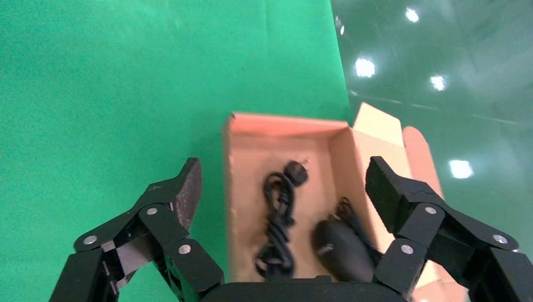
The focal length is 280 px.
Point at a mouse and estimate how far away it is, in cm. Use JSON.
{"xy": [339, 248], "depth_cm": 34.1}
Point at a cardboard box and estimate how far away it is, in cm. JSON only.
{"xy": [267, 139], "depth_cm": 39.2}
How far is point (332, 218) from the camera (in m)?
0.382
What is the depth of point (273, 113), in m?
0.414
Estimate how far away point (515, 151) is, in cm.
65.1
